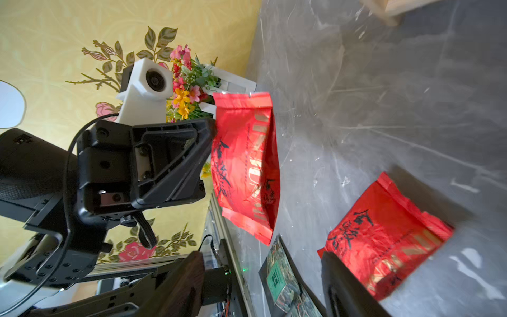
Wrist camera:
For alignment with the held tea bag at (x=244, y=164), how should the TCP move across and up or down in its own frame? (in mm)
It's 11 millimeters left and 31 millimeters up.
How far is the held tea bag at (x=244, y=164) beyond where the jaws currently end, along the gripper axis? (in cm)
About 4.4 centimeters, forward only.
